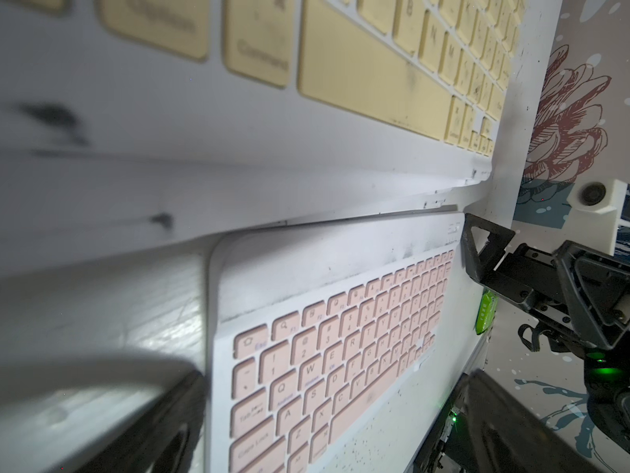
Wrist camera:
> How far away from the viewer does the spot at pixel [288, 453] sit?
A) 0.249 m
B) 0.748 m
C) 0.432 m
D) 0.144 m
D) 0.144 m
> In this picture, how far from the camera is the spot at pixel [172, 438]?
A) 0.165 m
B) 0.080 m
B) 0.080 m
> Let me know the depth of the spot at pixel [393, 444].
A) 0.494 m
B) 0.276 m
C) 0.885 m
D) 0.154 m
B) 0.276 m
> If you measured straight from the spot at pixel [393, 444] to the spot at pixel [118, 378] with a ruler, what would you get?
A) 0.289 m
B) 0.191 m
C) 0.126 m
A) 0.289 m
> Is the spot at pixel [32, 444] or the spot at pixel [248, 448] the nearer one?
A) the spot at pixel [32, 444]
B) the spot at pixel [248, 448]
A) the spot at pixel [32, 444]
